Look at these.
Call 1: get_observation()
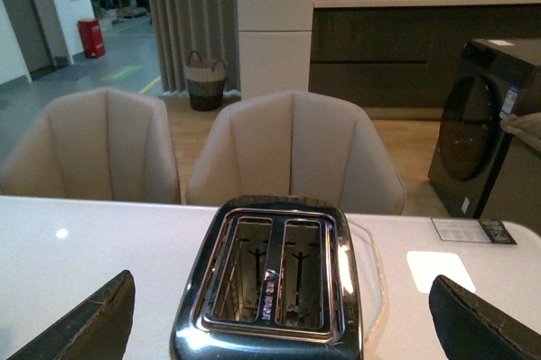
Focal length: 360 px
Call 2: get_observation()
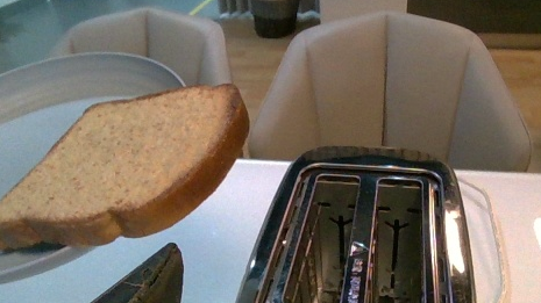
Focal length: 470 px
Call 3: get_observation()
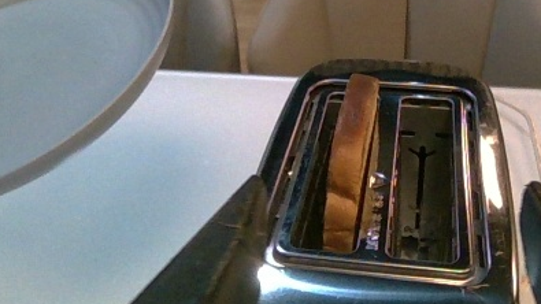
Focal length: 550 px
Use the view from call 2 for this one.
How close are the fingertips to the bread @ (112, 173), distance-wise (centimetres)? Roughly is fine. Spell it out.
Eighteen centimetres.
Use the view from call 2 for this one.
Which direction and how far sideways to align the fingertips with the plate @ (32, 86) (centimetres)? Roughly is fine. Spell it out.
Left by twenty-four centimetres.
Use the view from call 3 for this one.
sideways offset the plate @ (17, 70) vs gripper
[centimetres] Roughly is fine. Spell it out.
Left by twenty-one centimetres.
